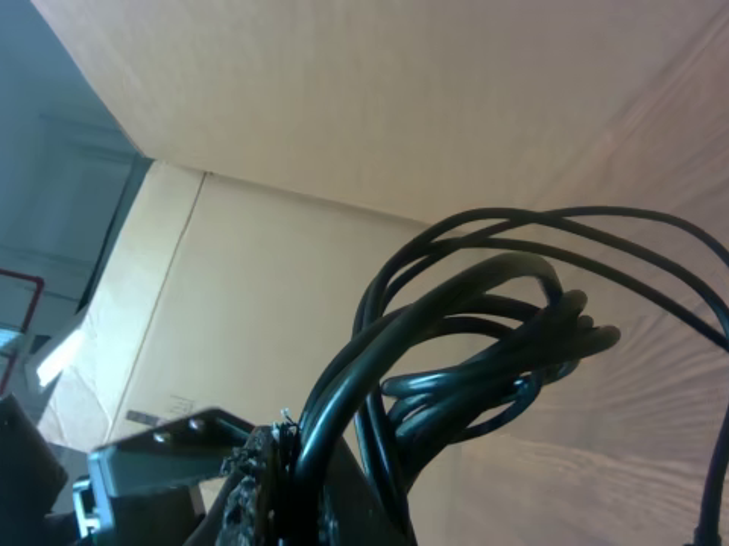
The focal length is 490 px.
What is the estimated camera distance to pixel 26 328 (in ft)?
9.590

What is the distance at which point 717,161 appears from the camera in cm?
41.3

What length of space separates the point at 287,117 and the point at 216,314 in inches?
18.09

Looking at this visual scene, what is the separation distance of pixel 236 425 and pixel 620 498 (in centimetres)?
37.1

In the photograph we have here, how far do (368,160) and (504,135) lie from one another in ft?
0.766

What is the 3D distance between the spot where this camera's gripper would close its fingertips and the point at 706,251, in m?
0.413

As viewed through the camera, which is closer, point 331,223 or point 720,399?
point 720,399

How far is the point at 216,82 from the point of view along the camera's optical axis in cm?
69.2

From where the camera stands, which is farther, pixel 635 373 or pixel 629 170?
pixel 629 170

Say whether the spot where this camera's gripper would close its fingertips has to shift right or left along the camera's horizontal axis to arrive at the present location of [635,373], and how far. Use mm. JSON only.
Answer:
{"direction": "right", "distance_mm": 247}

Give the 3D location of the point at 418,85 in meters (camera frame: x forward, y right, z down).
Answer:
(0.618, 0.065, -0.232)

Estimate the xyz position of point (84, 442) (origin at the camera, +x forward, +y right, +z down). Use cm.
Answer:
(92.3, -55.8, 33.8)

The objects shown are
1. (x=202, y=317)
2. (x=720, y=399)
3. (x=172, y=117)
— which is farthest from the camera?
(x=202, y=317)

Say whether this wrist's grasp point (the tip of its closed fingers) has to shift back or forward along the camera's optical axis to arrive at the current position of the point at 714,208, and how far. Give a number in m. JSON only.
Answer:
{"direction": "forward", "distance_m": 0.309}

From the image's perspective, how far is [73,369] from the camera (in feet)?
3.167

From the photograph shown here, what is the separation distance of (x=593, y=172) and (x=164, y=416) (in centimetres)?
85.0

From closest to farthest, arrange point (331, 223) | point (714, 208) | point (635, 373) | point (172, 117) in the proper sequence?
point (714, 208) → point (635, 373) → point (172, 117) → point (331, 223)

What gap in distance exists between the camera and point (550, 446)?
592 millimetres

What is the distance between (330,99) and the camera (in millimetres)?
680

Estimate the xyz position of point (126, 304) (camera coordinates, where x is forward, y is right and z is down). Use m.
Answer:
(1.007, -0.510, 0.067)

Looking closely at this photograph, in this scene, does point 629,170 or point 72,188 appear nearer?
point 629,170

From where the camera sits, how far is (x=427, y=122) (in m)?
0.689

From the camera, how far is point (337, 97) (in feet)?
2.206

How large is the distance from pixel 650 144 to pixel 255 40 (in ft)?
1.475

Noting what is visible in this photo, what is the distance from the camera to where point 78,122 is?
123.79 inches

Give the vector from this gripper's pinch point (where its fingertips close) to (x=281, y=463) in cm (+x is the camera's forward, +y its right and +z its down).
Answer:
(-1.8, -0.3, -0.4)

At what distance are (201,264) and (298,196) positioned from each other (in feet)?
0.852
